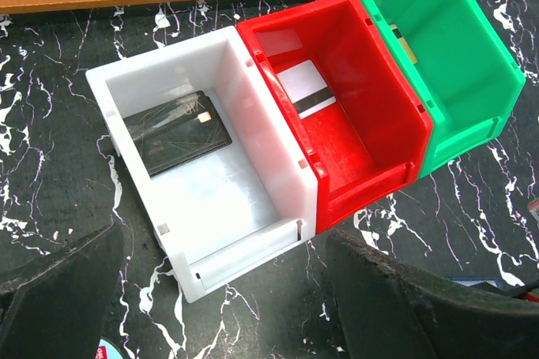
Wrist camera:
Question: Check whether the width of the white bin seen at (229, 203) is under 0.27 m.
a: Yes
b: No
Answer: a

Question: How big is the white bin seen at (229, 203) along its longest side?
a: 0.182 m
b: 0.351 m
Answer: a

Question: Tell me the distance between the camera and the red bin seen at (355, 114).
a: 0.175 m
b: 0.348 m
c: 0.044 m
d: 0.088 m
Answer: b

